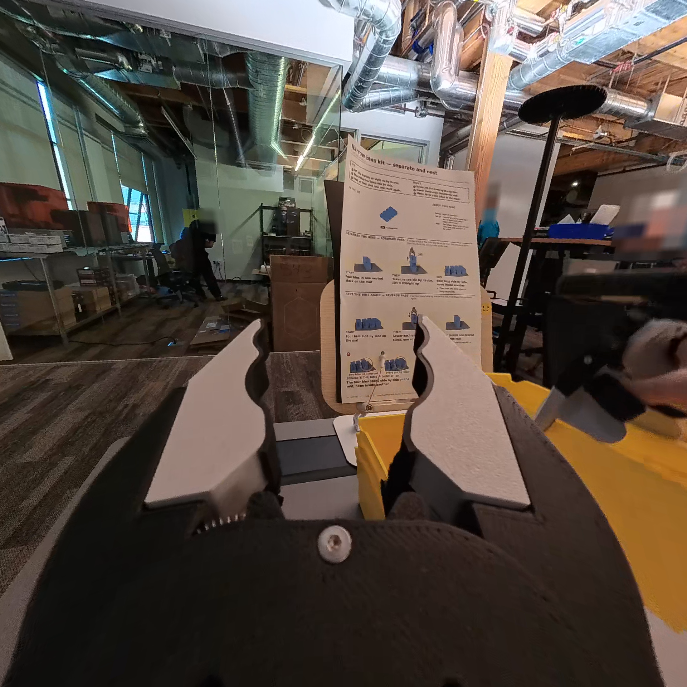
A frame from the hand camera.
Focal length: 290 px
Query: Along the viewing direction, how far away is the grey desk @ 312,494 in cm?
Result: 48 centimeters
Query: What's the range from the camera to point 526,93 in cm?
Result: 305 centimeters
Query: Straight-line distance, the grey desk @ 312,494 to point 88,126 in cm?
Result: 670 centimeters
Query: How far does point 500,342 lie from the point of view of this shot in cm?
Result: 220 centimeters
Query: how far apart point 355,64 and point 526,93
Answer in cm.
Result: 189 centimeters
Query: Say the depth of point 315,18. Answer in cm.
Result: 207 centimeters
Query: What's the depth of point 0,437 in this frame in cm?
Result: 158 centimeters
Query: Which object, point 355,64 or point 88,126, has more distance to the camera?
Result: point 88,126
